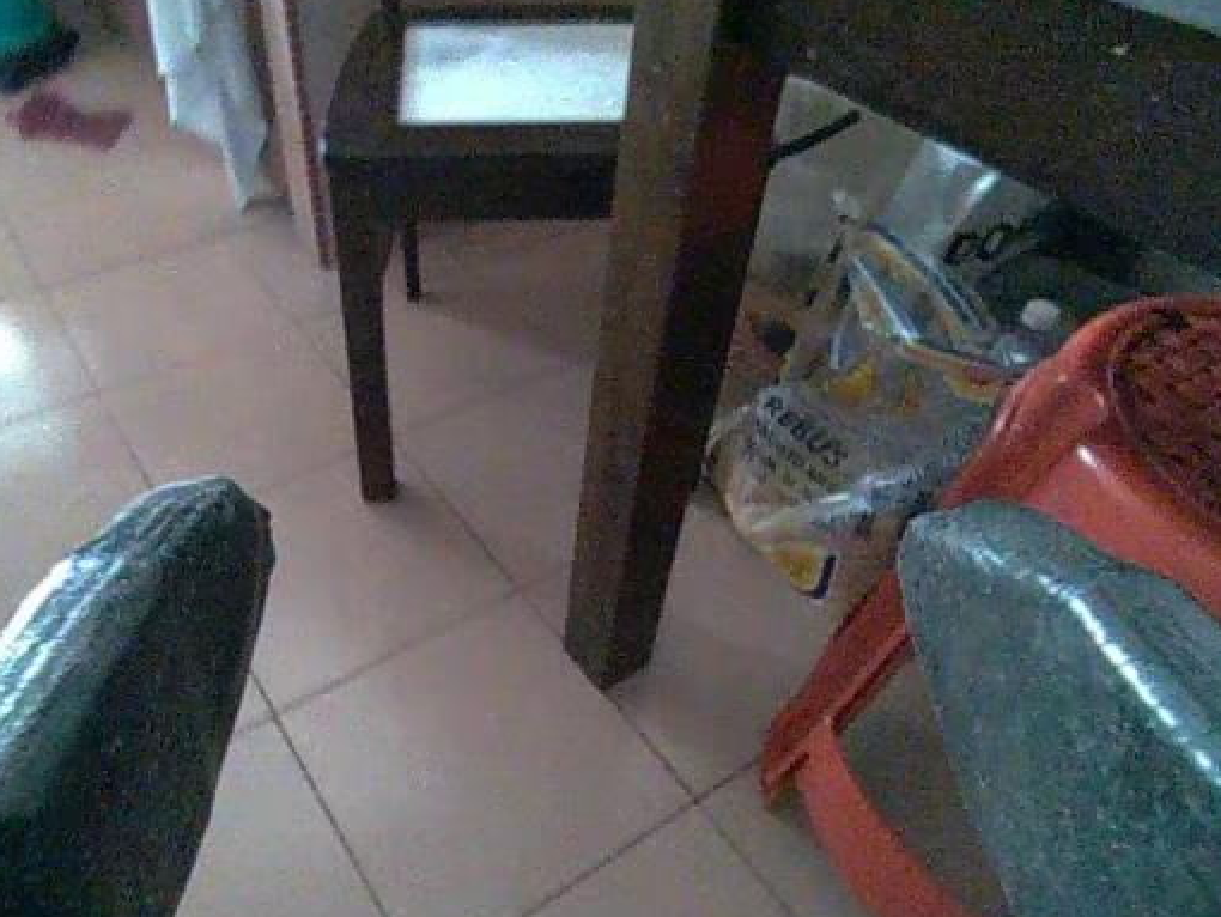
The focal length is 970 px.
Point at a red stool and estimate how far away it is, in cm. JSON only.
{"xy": [1119, 436], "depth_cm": 48.9}
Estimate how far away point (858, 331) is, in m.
0.835
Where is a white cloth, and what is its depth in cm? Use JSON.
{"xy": [192, 17], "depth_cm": 125.7}
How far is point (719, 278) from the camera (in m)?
0.583
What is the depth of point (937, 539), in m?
0.095
